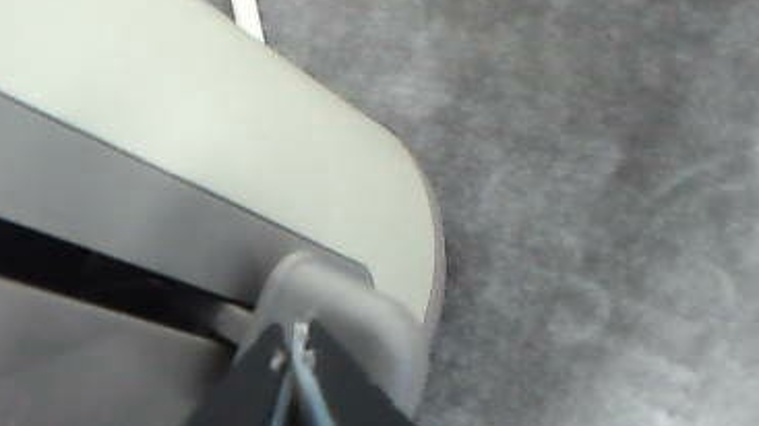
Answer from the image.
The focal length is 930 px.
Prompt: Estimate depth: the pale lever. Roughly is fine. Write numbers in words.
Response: Fourteen centimetres

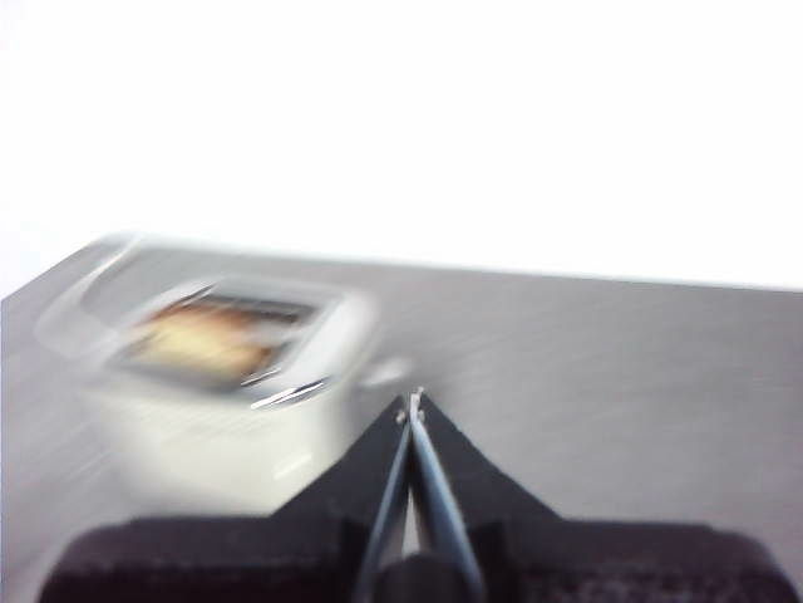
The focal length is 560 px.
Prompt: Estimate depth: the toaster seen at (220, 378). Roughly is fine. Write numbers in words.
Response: Forty-seven centimetres

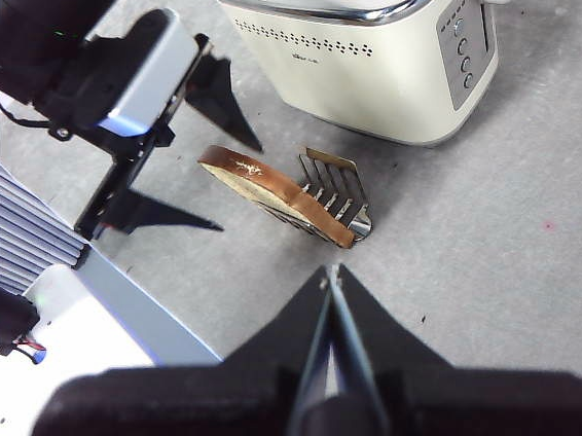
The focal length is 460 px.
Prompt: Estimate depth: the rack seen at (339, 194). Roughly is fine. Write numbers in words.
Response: Forty-eight centimetres

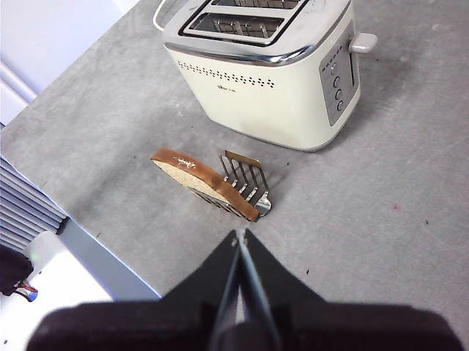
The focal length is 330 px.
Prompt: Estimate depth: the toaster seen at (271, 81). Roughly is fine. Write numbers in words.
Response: Thirty-seven centimetres

